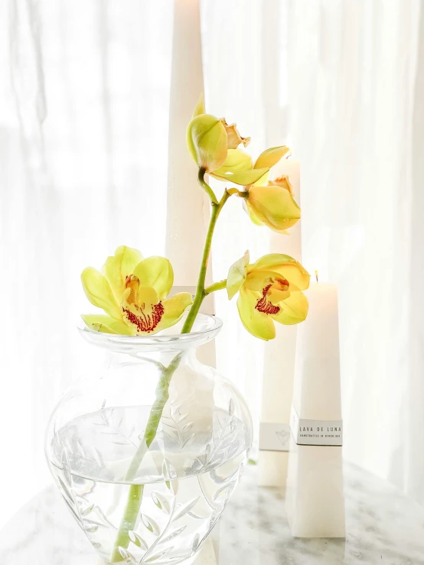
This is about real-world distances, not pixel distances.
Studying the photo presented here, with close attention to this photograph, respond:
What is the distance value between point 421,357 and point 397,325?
0.06 meters

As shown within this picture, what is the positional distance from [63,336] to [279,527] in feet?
1.31

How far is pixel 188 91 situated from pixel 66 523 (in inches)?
18.0

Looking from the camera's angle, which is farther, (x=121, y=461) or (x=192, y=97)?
(x=192, y=97)

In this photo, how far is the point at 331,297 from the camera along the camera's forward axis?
54 cm

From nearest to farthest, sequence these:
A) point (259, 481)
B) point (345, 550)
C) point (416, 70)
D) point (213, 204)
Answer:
point (213, 204) → point (345, 550) → point (259, 481) → point (416, 70)

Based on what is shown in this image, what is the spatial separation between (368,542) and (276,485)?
5.2 inches

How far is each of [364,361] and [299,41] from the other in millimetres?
489

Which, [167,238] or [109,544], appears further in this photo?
[167,238]

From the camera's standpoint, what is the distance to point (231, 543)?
53 cm

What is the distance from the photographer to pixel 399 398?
88 centimetres

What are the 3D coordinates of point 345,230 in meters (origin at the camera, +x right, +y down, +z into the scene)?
(0.20, -0.08, 0.82)

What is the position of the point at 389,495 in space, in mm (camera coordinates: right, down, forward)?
(206, 247, 631)

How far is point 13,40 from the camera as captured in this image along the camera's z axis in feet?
2.25

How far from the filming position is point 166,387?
1.31ft

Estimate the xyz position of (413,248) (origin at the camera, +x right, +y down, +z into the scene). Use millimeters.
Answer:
(304, -51, 819)

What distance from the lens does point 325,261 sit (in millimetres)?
825

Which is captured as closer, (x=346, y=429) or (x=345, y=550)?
(x=345, y=550)

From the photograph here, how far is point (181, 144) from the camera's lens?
1.78 ft

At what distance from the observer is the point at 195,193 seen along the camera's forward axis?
1.79 ft

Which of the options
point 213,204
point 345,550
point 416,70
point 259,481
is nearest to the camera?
point 213,204

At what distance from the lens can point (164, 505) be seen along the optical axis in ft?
1.36

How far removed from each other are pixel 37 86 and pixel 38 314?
31 cm
